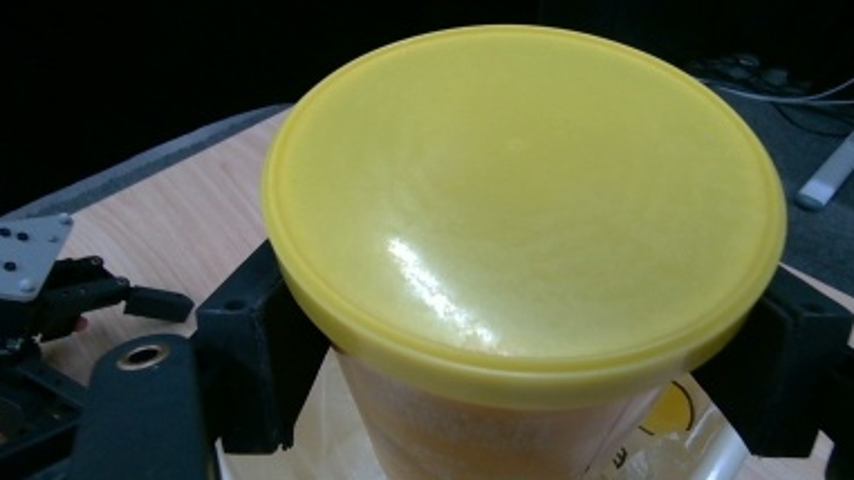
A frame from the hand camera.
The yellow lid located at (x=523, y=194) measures 7 centimeters across.
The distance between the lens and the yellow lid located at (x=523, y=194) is 7 centimeters.
